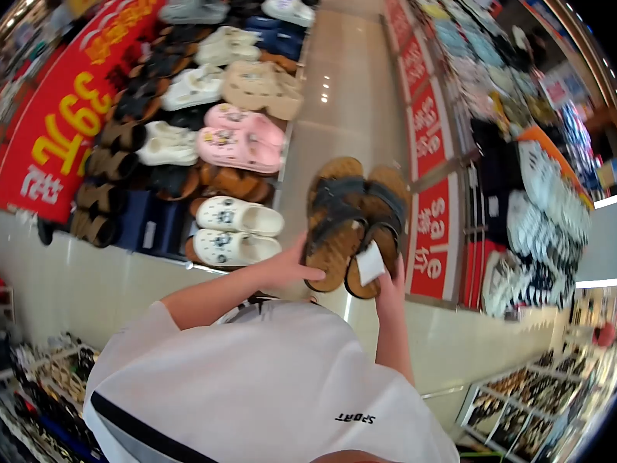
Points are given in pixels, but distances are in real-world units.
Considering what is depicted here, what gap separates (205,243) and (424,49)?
2.120m

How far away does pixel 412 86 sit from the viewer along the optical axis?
5.210 ft

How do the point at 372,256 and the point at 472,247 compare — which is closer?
the point at 372,256

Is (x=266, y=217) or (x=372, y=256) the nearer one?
(x=372, y=256)

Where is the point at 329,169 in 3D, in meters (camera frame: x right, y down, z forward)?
(0.042, -0.122, 0.454)

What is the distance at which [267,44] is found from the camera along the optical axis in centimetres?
80.6

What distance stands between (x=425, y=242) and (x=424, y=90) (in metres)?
1.147

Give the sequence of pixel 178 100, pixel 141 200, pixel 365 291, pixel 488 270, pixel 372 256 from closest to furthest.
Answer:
pixel 372 256
pixel 365 291
pixel 141 200
pixel 178 100
pixel 488 270

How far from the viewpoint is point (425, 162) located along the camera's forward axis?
1392 mm

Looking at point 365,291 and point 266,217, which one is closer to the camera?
point 365,291

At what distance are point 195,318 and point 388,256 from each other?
0.360 meters

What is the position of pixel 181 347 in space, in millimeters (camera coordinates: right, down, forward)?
(-118, 110, 179)

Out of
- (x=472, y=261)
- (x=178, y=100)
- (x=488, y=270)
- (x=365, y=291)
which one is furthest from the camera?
(x=472, y=261)

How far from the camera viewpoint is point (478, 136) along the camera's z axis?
2.983ft

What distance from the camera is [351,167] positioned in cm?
46.0

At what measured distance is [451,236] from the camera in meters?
1.055

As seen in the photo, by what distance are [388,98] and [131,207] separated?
2.195 m

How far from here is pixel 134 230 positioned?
55.0 cm

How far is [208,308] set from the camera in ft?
1.108

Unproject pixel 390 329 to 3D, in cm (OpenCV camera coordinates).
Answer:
(17.0, 19.5, 42.9)

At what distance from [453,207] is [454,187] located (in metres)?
0.113

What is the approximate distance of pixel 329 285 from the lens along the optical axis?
0.448 m

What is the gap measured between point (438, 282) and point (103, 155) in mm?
1538
